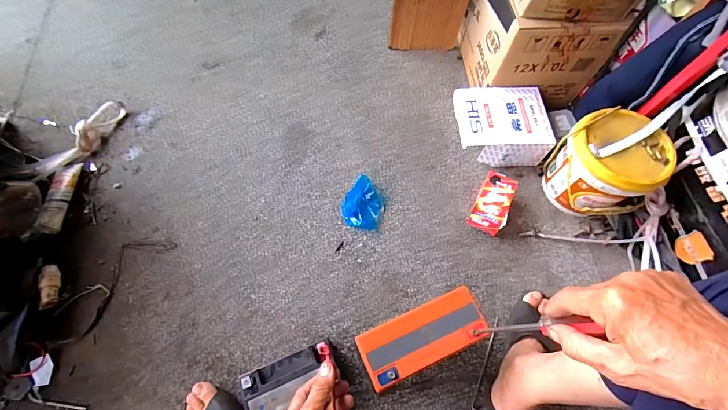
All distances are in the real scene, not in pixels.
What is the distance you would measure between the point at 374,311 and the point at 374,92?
1.757ft

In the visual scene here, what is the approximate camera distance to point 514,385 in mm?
521

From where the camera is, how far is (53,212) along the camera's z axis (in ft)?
2.23

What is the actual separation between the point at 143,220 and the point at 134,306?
0.17 meters

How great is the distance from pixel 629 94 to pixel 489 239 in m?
0.38

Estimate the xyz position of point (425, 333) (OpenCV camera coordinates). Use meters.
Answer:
(0.086, 0.181, 0.491)

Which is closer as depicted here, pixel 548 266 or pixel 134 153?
pixel 548 266

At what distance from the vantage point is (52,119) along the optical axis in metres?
0.81

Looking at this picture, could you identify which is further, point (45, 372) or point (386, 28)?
point (386, 28)

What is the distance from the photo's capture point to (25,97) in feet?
2.80

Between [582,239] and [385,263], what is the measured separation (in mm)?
421

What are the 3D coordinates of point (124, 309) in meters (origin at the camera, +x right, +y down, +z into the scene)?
(-0.437, 0.191, 0.638)

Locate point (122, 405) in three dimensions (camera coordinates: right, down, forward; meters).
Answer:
(-0.397, 0.330, 0.575)

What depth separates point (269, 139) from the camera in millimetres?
811

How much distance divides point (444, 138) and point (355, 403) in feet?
1.93

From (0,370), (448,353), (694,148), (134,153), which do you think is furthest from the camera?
(134,153)

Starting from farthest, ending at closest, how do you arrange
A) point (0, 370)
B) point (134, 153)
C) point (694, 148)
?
point (134, 153) → point (694, 148) → point (0, 370)

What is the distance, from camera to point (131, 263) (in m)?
0.68

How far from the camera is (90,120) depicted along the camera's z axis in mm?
795

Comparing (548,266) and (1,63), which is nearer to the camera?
(548,266)

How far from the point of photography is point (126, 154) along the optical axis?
0.78 meters

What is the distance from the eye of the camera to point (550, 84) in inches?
31.31

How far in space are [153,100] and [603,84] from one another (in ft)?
3.30
